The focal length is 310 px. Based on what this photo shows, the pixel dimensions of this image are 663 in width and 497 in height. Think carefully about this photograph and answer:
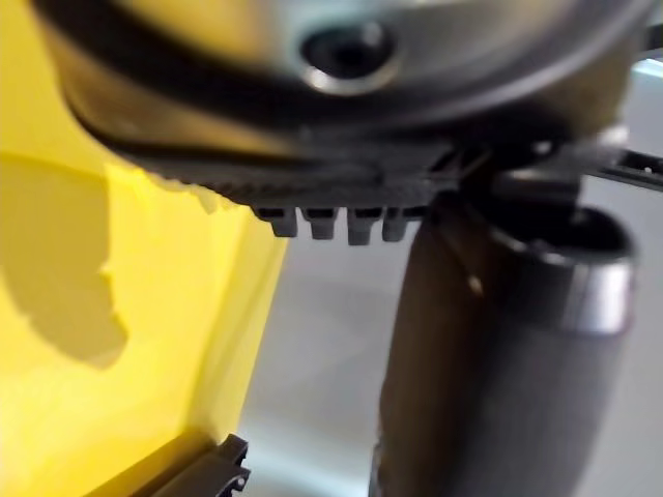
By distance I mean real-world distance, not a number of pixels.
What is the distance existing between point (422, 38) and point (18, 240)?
152mm

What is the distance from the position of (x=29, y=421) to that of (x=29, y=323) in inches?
1.74

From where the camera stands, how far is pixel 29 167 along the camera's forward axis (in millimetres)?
112

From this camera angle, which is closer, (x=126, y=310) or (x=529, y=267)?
(x=529, y=267)

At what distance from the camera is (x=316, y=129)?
0.048 meters

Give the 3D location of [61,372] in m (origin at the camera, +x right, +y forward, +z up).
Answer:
(-0.128, 0.139, -0.048)

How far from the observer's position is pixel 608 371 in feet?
0.142

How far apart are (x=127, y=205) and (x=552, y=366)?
181 mm

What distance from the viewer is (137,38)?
0.041 metres

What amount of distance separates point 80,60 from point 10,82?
9.7 cm

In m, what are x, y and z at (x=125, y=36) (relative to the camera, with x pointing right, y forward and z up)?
(-0.029, 0.041, 0.031)

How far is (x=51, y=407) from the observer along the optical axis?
0.137 metres

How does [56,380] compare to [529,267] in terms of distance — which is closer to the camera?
[529,267]

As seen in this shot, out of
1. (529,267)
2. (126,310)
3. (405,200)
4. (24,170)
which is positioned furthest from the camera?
(126,310)

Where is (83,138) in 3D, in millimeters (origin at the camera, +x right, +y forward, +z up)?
(-105, 124, 51)

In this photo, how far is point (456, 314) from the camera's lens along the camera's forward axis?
0.158ft

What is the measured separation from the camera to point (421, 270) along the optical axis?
0.194 ft

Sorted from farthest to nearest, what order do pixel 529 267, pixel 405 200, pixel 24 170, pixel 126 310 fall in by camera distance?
pixel 126 310 → pixel 24 170 → pixel 405 200 → pixel 529 267

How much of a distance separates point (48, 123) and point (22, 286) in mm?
62

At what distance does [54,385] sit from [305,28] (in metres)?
0.179

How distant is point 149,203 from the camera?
167 mm

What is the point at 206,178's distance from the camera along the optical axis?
6.1 cm

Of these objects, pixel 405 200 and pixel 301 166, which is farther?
pixel 405 200
